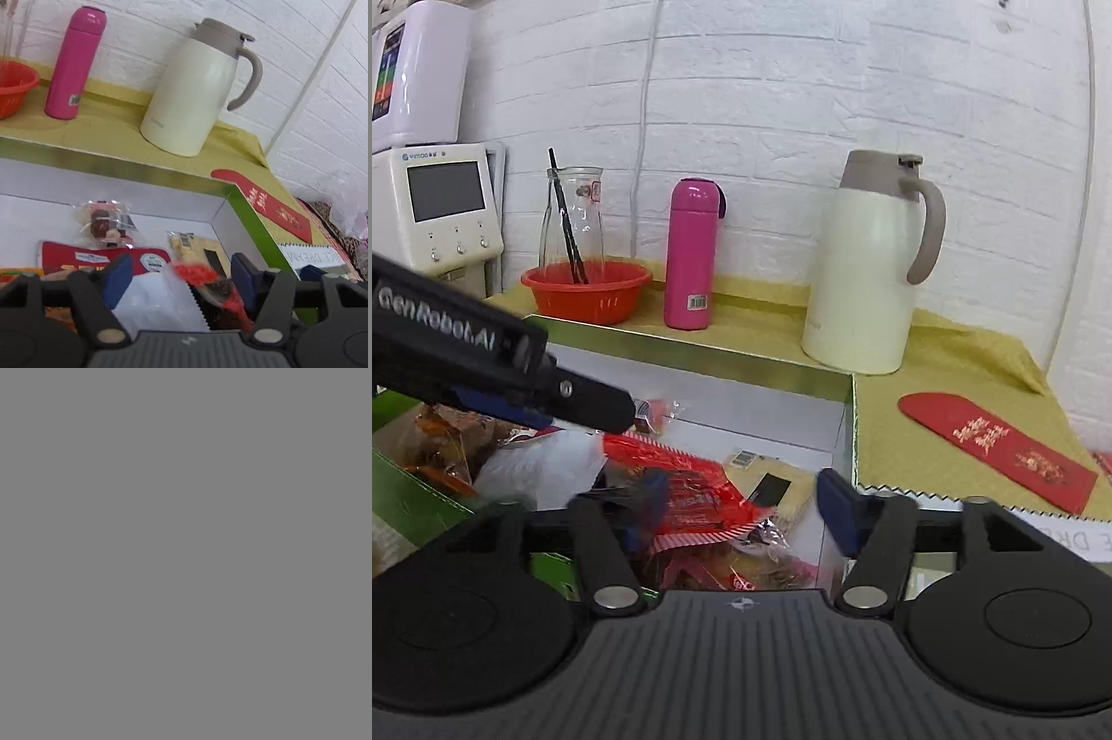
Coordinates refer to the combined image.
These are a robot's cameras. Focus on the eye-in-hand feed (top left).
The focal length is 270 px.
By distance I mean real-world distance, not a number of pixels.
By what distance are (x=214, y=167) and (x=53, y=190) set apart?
342 millimetres

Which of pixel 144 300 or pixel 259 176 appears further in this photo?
pixel 259 176

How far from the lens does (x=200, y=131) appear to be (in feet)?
1.625

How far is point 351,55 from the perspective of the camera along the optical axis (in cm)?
59.9

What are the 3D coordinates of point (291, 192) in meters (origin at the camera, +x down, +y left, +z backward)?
(0.027, -0.375, -0.882)

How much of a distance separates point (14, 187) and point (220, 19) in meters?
0.492

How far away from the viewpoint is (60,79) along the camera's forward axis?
1.275 feet

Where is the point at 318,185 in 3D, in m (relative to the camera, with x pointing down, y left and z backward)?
(0.002, -0.501, -0.906)

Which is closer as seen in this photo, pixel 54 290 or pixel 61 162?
pixel 54 290

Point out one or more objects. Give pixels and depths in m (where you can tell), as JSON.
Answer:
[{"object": "cream jug", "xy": [195, 87], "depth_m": 0.445}, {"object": "small clear candy pack", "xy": [106, 222]}, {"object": "red packet", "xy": [97, 258], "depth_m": 0.218}, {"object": "clear snack bag", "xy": [158, 299]}, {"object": "yellow pack", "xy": [188, 245], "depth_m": 0.284}, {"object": "pink flask", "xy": [75, 62], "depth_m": 0.380}]

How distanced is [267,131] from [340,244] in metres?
0.406

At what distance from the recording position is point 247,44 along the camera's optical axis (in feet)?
1.735

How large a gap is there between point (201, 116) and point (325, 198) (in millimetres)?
739

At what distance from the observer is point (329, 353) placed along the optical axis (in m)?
0.046

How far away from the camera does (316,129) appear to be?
0.735 m

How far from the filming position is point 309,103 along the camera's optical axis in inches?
26.24

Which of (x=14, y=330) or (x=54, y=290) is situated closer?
(x=14, y=330)

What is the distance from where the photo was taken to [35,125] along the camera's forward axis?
1.233ft
